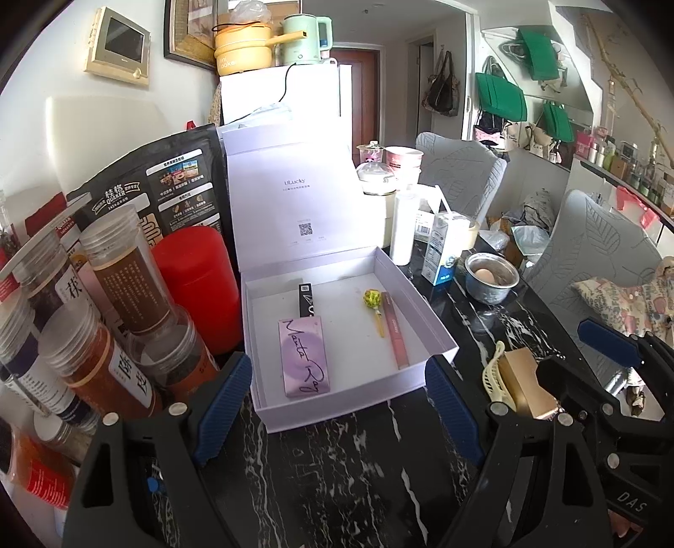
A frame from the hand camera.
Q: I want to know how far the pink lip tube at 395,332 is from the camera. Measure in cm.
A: About 32.9 cm.
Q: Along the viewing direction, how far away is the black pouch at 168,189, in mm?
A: About 281 mm.
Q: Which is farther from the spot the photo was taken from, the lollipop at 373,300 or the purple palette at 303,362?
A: The lollipop.
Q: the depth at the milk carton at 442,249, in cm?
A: About 37.9 cm.
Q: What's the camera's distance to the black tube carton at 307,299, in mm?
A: About 363 mm.
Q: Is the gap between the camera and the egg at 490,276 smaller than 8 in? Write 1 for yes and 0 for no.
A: 0
